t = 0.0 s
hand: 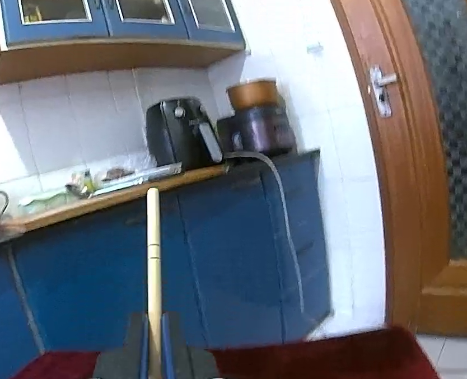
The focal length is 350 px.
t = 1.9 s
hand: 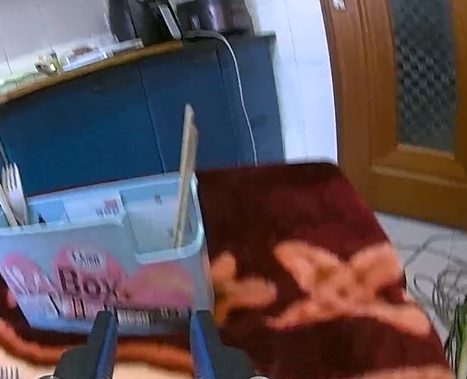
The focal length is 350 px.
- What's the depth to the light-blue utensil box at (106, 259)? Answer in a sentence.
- It's about 23.2 centimetres away.
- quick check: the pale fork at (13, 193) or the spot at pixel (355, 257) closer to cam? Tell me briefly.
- Should be the pale fork at (13, 193).
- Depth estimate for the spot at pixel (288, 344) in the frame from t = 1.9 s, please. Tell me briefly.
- 23.5 centimetres from the camera.
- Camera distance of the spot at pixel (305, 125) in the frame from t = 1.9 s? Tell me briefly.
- Maybe 161.6 centimetres.
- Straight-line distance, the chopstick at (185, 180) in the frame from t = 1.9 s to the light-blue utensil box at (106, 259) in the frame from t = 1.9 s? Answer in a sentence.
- That's roughly 8.5 centimetres.
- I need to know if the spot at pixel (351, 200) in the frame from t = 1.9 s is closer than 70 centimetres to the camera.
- Yes
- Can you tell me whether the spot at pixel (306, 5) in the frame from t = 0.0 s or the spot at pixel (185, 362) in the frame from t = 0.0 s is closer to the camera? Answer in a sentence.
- The nearer one is the spot at pixel (185, 362) in the frame from t = 0.0 s.
